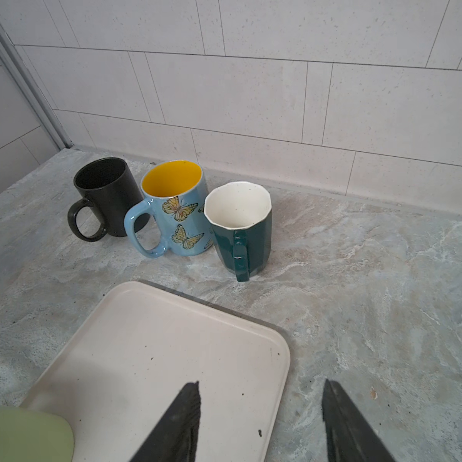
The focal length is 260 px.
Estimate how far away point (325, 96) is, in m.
0.416
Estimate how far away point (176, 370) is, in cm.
31.0
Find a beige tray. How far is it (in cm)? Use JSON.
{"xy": [151, 342], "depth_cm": 33.3}
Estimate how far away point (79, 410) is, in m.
0.289
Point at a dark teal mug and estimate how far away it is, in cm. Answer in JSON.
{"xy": [239, 203], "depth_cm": 35.5}
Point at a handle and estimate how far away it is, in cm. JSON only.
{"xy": [82, 203], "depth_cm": 39.1}
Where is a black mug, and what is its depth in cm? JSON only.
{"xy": [113, 191], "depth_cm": 39.5}
